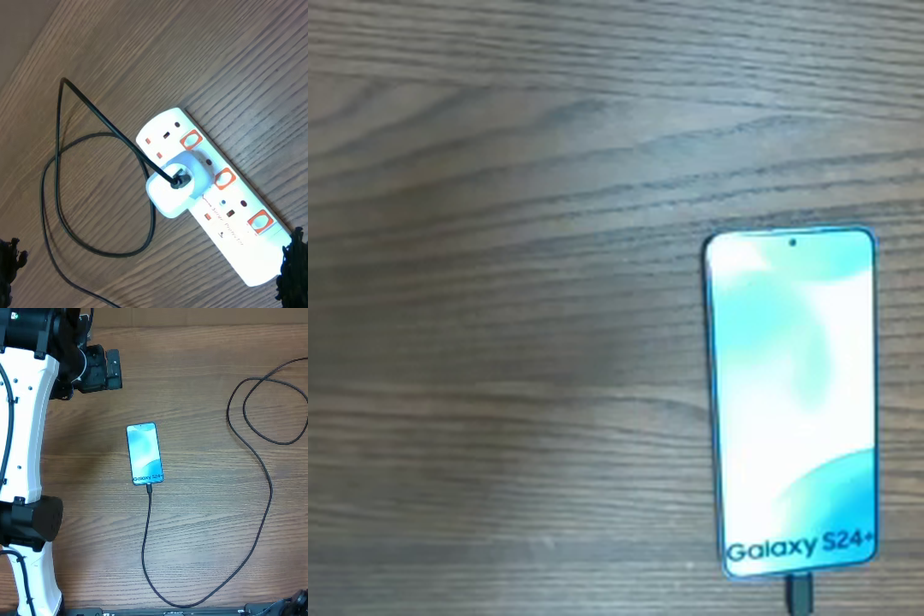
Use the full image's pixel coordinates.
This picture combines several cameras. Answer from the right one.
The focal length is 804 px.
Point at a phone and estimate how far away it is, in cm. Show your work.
Location: (792, 400)
Edges: (790, 230), (793, 573)
Size in the image = √((793 - 790)² + (573 - 230)²) = 343 px
Physical size ≈ 15.6 cm
Distance = focal length · physical size / size in the image = 804 · 15.6 / 343 = 36.6 cm
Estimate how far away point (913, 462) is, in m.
0.38
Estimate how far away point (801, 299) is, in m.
0.35
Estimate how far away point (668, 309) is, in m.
0.35
